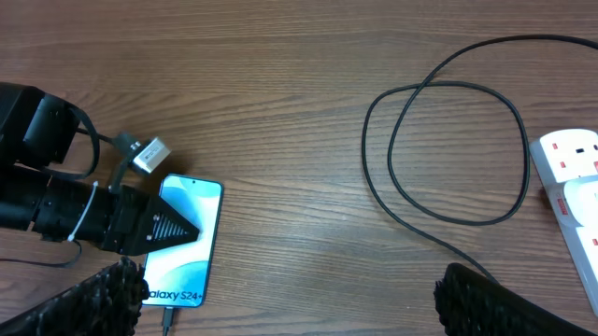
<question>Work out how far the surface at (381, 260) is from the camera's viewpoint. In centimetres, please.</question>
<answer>36.4 cm</answer>
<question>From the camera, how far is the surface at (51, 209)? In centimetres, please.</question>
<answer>26.9 cm</answer>
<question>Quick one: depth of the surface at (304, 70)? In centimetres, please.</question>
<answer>42.8 cm</answer>
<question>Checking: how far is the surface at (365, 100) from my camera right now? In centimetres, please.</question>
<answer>40.7 cm</answer>
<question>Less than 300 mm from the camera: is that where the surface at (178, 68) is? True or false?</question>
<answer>false</answer>
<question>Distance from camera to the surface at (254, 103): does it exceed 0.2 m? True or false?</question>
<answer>true</answer>
